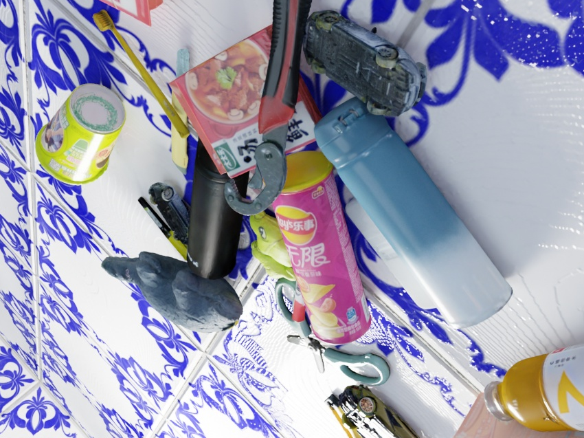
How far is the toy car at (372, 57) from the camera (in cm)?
52.2
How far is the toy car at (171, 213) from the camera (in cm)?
89.5
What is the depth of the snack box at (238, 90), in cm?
61.0
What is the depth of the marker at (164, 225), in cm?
97.0
